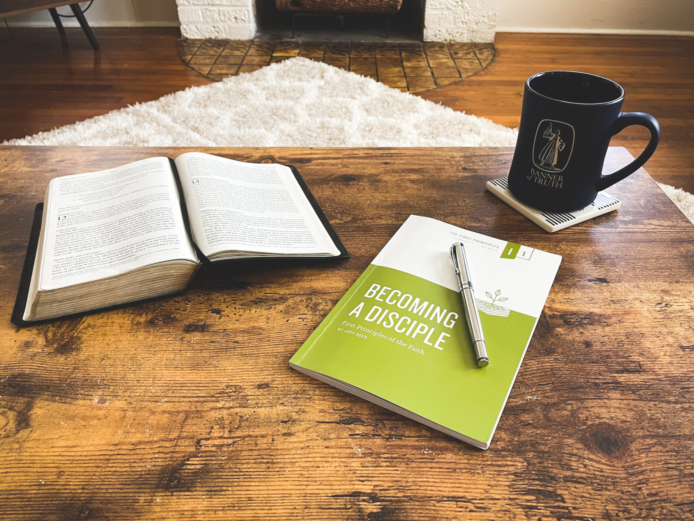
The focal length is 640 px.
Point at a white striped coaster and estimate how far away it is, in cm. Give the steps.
Location: (553, 217)
Edge pixels: (486, 188), (615, 209)
Apparent span = √((615 − 486)² + (209 − 188)²) = 131 px
Physical span ≈ 11.7 cm
Depth = focal length × physical span ÷ apparent span = 640 × 11.7 ÷ 131 = 57.2 cm
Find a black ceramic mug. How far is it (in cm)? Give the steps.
Location: (571, 139)
Edge pixels: (532, 205), (606, 77)
Apparent span = √((606 − 532)² + (205 − 77)²) = 148 px
Physical span ≈ 12.4 cm
Depth = focal length × physical span ÷ apparent span = 640 × 12.4 ÷ 148 = 53.6 cm
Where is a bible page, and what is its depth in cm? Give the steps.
Location: (249, 209)
Edge pixels: (178, 173), (338, 249)
Apparent span = √((338 − 178)² + (249 − 173)²) = 177 px
Physical span ≈ 15.0 cm
Depth = focal length × physical span ÷ apparent span = 640 × 15.0 ÷ 177 = 54.2 cm
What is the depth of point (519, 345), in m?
0.45
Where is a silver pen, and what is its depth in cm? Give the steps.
Location: (470, 302)
Edge pixels: (454, 242), (483, 366)
Apparent span = √((483 − 454)² + (366 − 242)²) = 127 px
Physical span ≈ 9.4 cm
Depth = focal length × physical span ÷ apparent span = 640 × 9.4 ÷ 127 = 47.4 cm
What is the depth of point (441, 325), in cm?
46.1
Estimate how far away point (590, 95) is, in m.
0.56
